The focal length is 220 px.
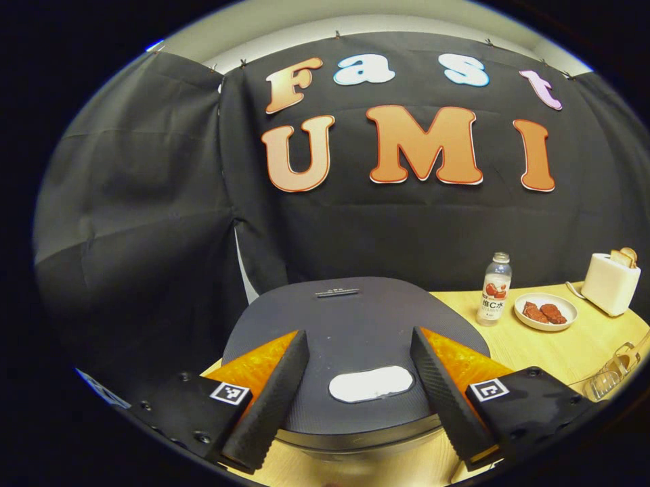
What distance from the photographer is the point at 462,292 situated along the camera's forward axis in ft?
1.898

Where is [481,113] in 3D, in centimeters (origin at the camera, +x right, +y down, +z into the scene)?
(49.8, -50.3, 45.1)

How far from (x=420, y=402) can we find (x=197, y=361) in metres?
0.934

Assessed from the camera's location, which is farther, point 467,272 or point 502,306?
point 467,272

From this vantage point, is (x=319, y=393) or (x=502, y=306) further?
(x=502, y=306)

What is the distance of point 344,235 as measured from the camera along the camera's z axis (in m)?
0.749

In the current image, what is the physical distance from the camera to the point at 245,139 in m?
0.832

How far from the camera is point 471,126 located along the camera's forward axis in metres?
0.483

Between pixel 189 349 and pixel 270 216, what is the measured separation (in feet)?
2.398

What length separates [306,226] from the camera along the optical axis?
809 mm

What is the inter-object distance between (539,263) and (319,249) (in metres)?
0.839

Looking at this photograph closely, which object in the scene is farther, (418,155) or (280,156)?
(280,156)

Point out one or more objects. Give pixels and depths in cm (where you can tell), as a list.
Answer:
- dark grey rice cooker (353, 318)
- clear chopstick holder (608, 379)
- drink bottle (496, 287): 35.4 cm
- white toaster (610, 283)

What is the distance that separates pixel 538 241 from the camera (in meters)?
0.470

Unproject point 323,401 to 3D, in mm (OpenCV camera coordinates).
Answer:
(-5, 103, 94)

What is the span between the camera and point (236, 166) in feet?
2.812

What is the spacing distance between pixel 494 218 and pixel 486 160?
0.219 m

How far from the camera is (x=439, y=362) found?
86 mm
